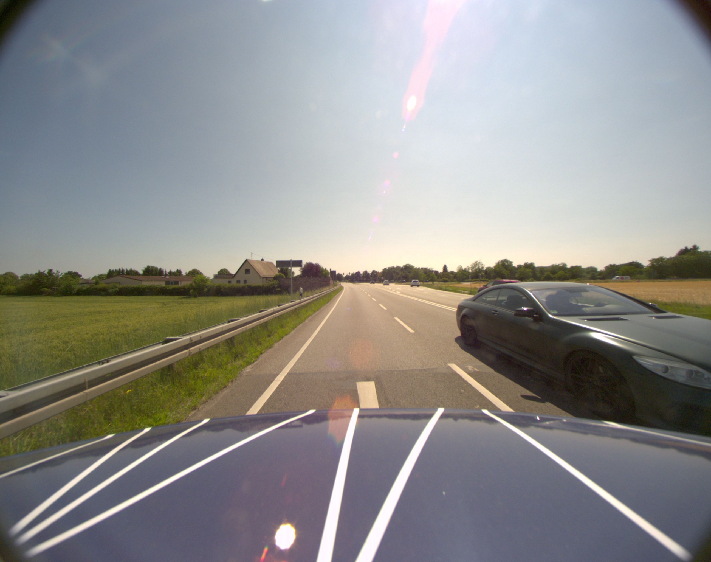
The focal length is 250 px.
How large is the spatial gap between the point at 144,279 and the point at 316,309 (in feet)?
224

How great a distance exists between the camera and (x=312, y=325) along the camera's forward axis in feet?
32.0

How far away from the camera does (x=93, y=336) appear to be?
10.3 m

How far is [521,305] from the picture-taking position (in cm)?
570

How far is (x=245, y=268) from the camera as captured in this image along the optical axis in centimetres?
6121

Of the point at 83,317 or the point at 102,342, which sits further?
the point at 83,317

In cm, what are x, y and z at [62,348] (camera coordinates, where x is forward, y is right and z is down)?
(853, -1008, 220)

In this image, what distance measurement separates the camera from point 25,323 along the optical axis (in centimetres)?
1603

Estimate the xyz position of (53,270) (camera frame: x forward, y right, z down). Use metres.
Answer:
(58.33, -70.80, -3.04)

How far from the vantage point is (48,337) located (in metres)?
11.0

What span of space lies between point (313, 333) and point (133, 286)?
6011 centimetres

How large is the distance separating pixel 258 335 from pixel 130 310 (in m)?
25.2

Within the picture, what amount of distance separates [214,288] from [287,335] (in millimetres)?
44330

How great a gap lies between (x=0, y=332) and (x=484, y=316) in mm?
23096

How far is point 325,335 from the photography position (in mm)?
7952

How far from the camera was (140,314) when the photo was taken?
2073 centimetres

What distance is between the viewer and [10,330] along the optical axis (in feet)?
46.2

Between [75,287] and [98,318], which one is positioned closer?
[98,318]

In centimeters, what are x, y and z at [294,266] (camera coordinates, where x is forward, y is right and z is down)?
(1418, -357, -99)

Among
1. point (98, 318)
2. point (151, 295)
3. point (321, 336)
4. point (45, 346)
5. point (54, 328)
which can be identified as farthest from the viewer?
point (151, 295)

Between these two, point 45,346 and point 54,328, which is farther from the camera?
point 54,328

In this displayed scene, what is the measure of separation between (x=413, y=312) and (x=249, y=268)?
56.5m

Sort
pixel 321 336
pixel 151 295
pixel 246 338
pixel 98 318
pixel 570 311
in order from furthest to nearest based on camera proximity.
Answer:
pixel 151 295 → pixel 98 318 → pixel 321 336 → pixel 246 338 → pixel 570 311
